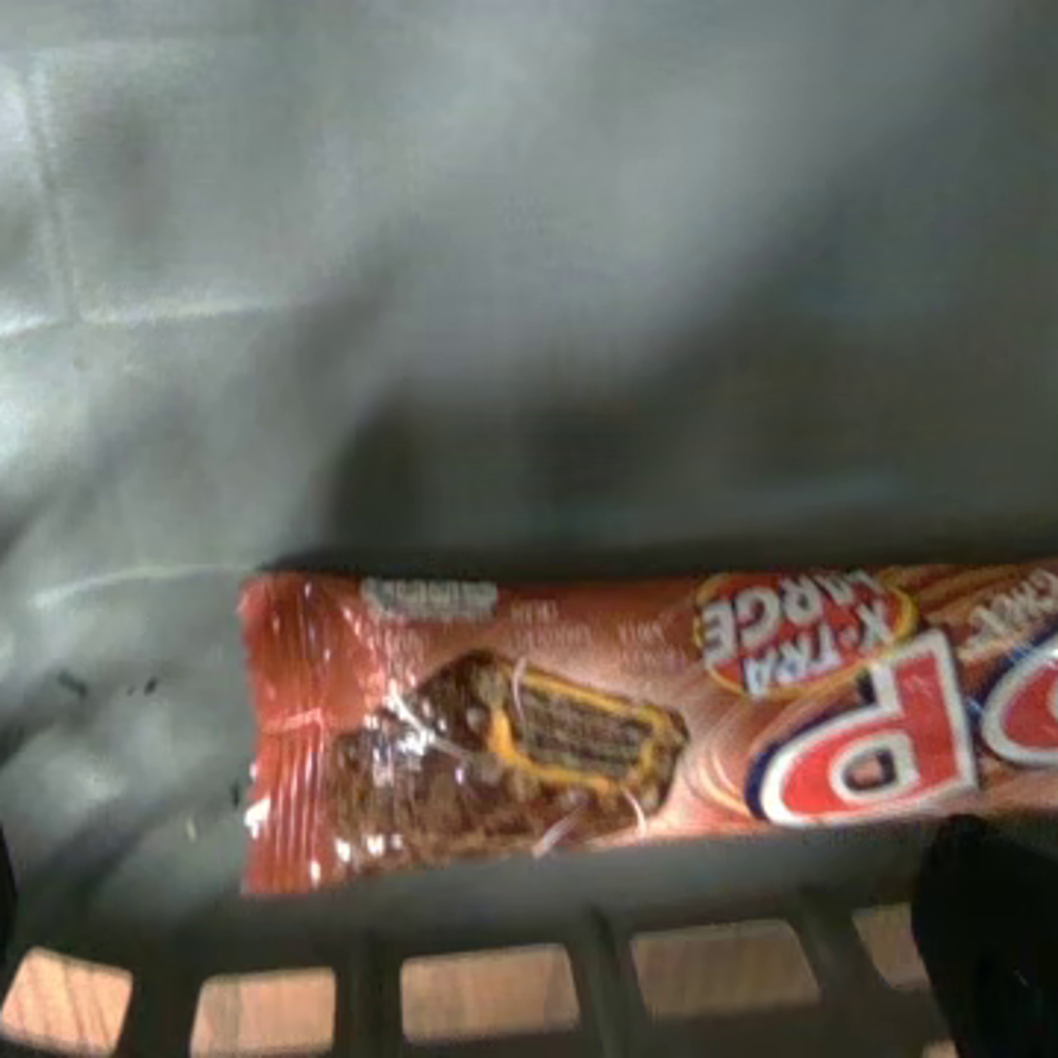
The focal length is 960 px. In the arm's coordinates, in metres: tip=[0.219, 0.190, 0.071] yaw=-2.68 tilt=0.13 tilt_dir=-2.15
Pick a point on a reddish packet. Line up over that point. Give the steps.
Reddish packet: pixel (504, 718)
Spot straight below the gripper: (416, 660)
Gap right in the picture ≈ 0.012 m
Gap up in the picture ≈ -0.008 m
Picture right, in the arm's axes = (cos(yaw), sin(yaw)) = (cos(-2.68), sin(-2.68)) = (-0.895, -0.445)
Picture up, in the arm's axes = (-sin(yaw), cos(yaw)) = (0.445, -0.895)
Move = gap right × picture right + gap up × picture up = 0.012 × (-0.895, -0.445) + (-0.008) × (0.445, -0.895) = (-0.014, 0.002) m
Target = tip + move = (0.219, 0.190) + (-0.014, 0.002) = (0.205, 0.192) m
Distance to move = √((-0.014)² + 0.002²) = 0.014 m
Lined up before moving (within 0.02 m)? 0.014 < 0.02, so yes
